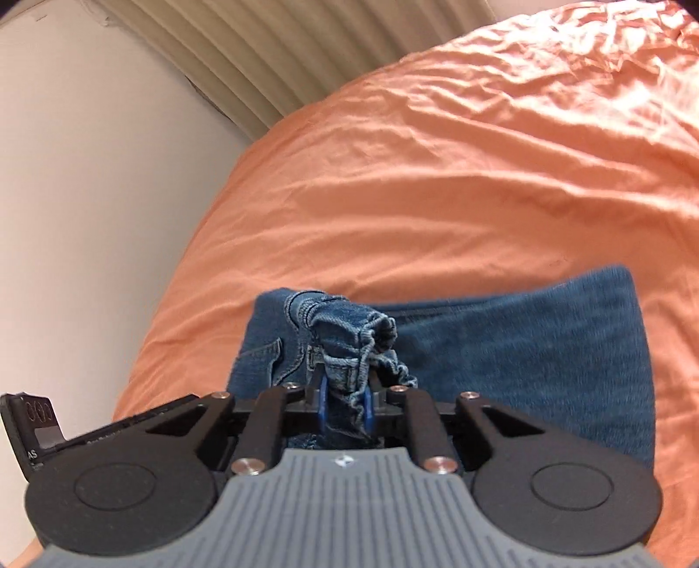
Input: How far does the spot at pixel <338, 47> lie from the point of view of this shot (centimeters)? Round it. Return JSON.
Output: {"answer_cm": 111}
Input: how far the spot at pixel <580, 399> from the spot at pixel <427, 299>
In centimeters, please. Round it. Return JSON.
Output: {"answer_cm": 16}
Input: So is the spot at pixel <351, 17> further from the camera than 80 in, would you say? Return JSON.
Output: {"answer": false}
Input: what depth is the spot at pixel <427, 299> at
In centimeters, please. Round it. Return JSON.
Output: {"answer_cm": 29}
